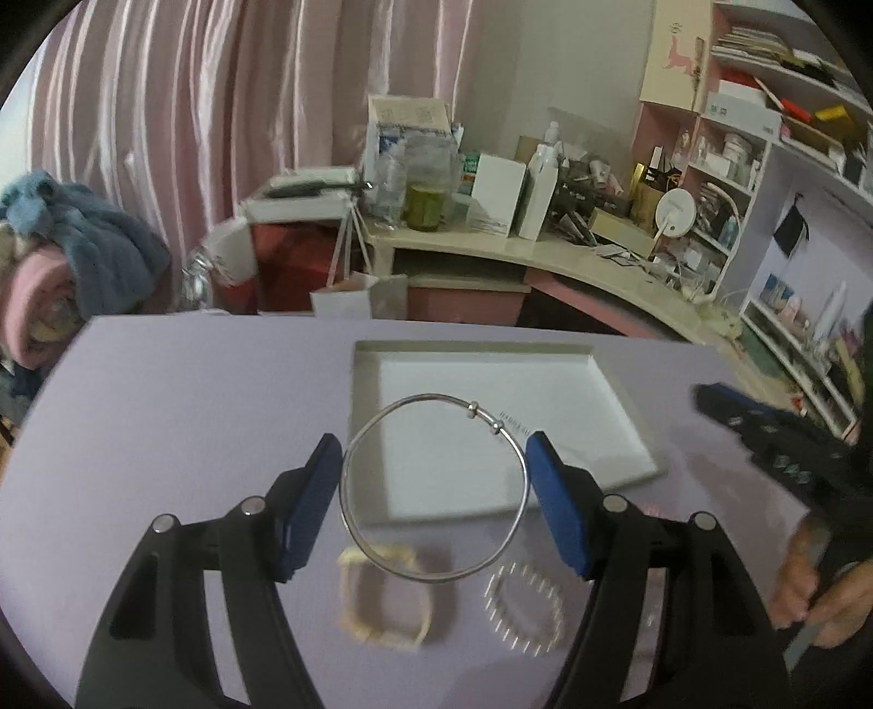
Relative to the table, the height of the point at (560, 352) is 0.7in.
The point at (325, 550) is 0.0in above the table.
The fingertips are 5.4in off the table.
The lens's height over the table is 9.8in.
